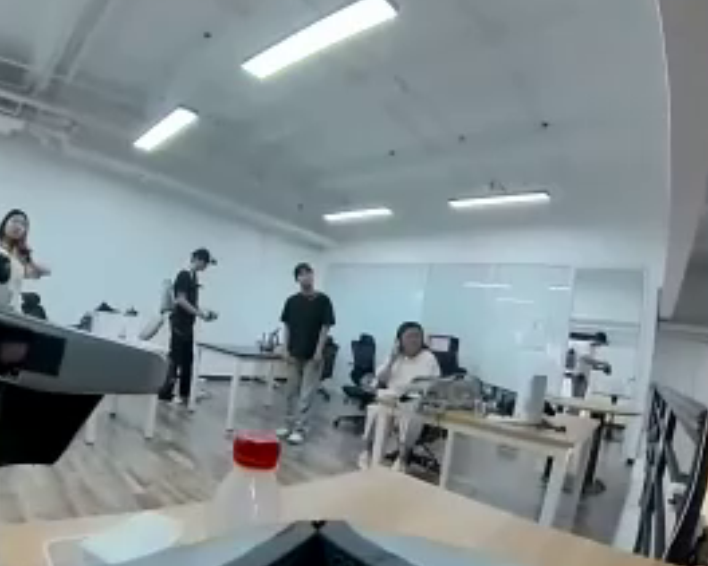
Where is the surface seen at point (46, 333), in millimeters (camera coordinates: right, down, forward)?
(-140, 20, 156)

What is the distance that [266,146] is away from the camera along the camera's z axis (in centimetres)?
561.1

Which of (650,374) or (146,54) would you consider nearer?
(146,54)

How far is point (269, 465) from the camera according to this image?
244 mm

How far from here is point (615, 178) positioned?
4.81m

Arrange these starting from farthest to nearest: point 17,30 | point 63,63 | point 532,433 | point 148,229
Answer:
1. point 148,229
2. point 63,63
3. point 17,30
4. point 532,433

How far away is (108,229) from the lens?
4.75 metres

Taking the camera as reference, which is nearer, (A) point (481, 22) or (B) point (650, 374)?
(A) point (481, 22)

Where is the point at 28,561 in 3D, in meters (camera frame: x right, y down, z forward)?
(-0.361, 0.302, 0.304)

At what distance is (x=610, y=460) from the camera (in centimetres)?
420.9

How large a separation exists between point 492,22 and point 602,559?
3.55 m

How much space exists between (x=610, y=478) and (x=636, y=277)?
8.363ft

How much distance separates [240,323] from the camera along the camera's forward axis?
5.88 m

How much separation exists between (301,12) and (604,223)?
14.034ft

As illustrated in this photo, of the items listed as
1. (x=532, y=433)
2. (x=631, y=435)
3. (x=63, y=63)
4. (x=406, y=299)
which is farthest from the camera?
(x=406, y=299)

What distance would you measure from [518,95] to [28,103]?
5.06m

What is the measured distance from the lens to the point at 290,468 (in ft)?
9.35

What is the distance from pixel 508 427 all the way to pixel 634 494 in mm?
2303

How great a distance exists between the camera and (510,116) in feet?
13.70

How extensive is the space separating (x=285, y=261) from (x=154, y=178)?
2.38 m

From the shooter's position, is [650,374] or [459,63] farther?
[650,374]

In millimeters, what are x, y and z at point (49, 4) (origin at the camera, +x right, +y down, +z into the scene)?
(-2498, -2480, 2622)

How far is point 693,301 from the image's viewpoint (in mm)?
4745
